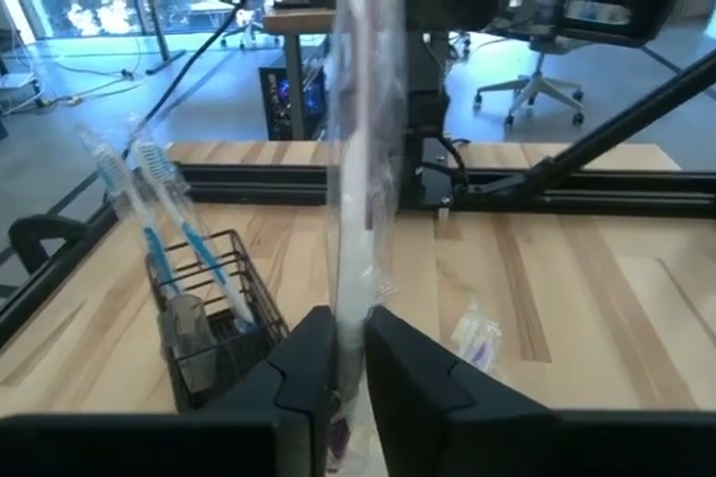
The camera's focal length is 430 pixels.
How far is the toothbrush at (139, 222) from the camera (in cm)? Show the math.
Real size ≈ 11.5 cm
Opposite edges: (99, 142), (175, 294)
Apparent size = sqrt((175 - 99)^2 + (294 - 142)^2) = 170 px
Distance = focal length * real size / apparent size = 430 * 11.5 / 170 = 29.1 cm
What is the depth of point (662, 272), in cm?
40.9
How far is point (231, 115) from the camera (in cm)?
291.0
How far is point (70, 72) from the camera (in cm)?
403.4
